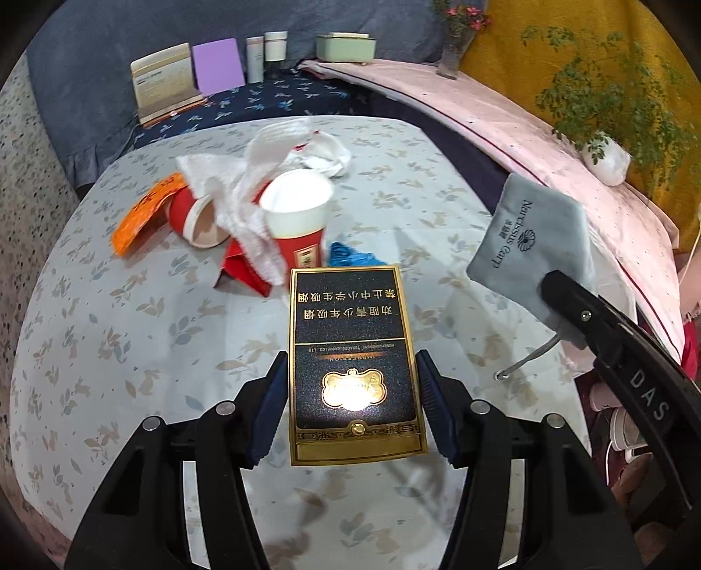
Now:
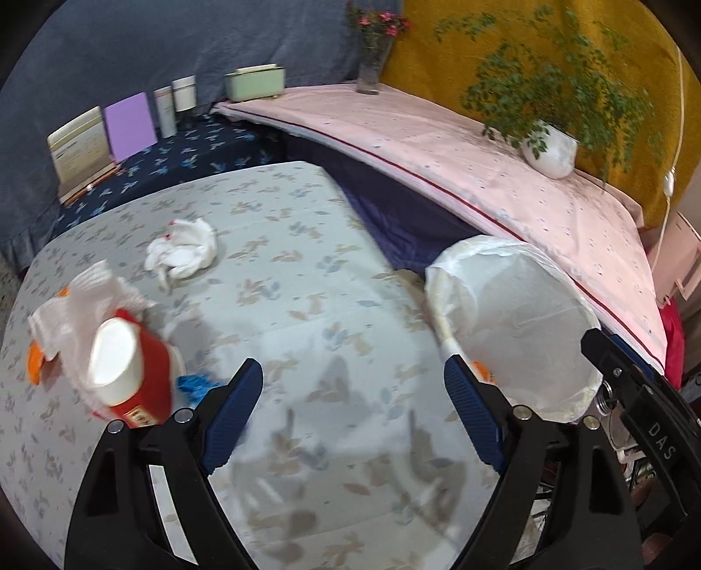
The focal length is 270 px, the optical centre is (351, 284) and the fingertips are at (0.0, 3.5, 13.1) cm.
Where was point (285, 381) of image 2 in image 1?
[420, 265]
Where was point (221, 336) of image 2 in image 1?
[361, 225]
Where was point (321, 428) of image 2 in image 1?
[450, 305]
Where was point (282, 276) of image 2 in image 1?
[410, 195]
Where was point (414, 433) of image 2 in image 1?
[518, 324]
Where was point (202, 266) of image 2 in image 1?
[337, 174]
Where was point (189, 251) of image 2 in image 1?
[325, 160]
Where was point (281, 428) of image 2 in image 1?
[418, 301]
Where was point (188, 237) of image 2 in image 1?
[323, 150]
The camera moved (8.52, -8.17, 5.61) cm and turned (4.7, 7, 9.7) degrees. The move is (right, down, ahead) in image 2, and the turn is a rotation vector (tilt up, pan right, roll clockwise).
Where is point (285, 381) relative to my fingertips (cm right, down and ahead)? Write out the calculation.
In image 1: (420, 265)
Lens distortion: too large to triangulate
Depth ≈ 20.0 cm
Right of the camera ≈ -5.3 cm
Down from the camera ≈ 7.6 cm
Offset = (right, down, depth) - fingertips = (-5.3, 7.6, 20.0) - (0.0, 3.5, 13.1) = (-5.3, 4.1, 6.9) cm
If I closed now, would that point be between the fingertips? no
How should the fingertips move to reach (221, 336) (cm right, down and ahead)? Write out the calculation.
In image 1: (361, 225)
Lens distortion: too large to triangulate
Depth ≈ 21.8 cm
Right of the camera ≈ -11.6 cm
Down from the camera ≈ 4.6 cm
Offset = (right, down, depth) - fingertips = (-11.6, 4.6, 21.8) - (0.0, 3.5, 13.1) = (-11.6, 1.1, 8.7) cm
If I closed now, would that point be between the fingertips? no
